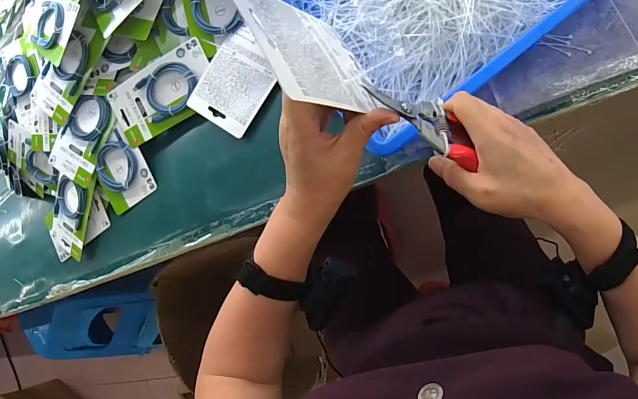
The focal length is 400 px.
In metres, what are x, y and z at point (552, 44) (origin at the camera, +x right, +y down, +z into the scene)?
(0.271, -0.180, 0.381)

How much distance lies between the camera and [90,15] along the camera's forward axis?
0.508 meters

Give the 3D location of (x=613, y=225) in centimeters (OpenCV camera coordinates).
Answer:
(22.7, 1.9, 24.6)

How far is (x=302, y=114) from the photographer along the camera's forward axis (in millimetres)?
281

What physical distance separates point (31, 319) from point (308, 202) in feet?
3.797

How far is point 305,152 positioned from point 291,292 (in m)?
0.141

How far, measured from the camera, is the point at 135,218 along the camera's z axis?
1.974 ft

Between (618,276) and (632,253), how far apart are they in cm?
2.2

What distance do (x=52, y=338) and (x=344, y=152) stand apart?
1168mm

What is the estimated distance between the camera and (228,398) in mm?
331

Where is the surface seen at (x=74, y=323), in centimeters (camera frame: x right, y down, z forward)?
(-75.7, 38.3, 102.7)

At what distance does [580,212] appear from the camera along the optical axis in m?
0.251

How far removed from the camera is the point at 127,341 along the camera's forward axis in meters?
1.252

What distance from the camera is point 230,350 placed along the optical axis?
1.167 ft

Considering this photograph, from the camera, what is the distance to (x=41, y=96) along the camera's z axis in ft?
1.788

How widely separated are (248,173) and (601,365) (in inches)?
19.81

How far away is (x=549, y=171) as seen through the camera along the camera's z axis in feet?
0.856
